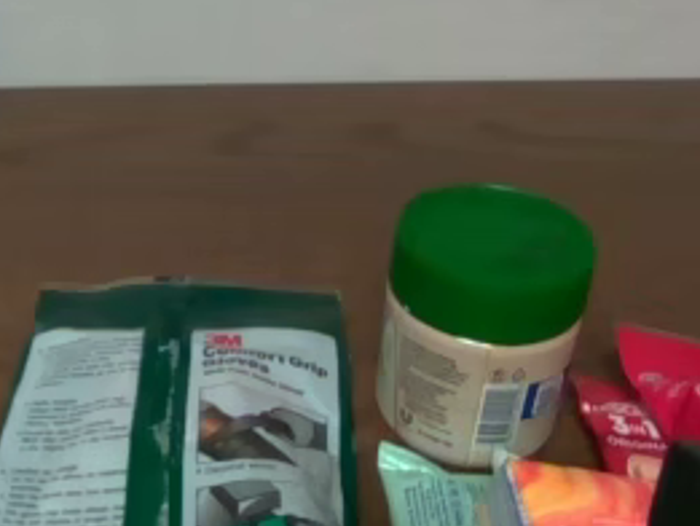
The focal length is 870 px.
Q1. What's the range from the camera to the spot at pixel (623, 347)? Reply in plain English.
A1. The spot at pixel (623, 347) lies at roughly 360 millimeters from the camera.

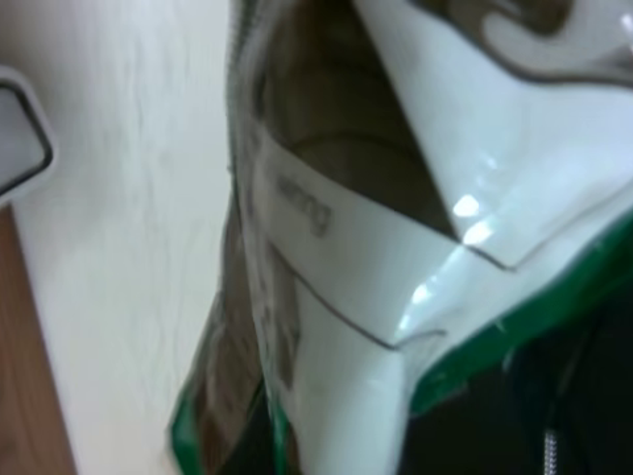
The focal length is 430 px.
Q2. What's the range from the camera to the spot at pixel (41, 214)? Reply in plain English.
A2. The spot at pixel (41, 214) lies at roughly 397 millimeters from the camera.

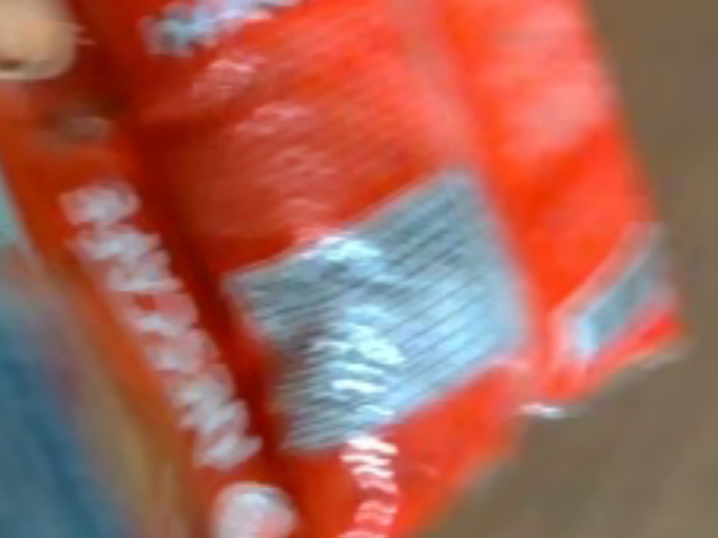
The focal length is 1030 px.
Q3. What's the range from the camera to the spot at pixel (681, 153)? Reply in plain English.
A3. The spot at pixel (681, 153) lies at roughly 271 millimeters from the camera.

